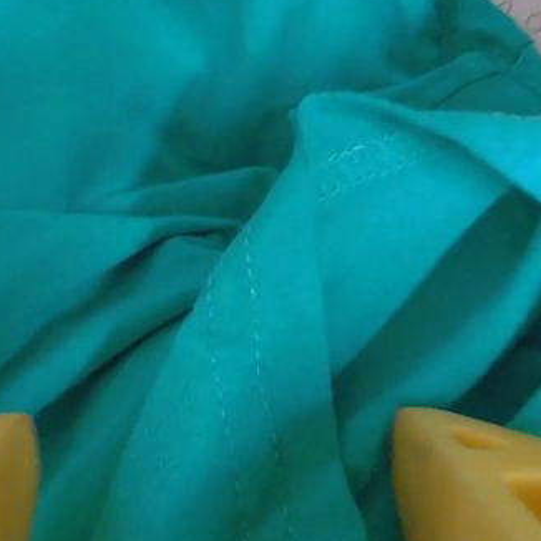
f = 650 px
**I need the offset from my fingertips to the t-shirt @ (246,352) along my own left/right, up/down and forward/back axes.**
right 0.5 centimetres, up 1.3 centimetres and forward 0.4 centimetres

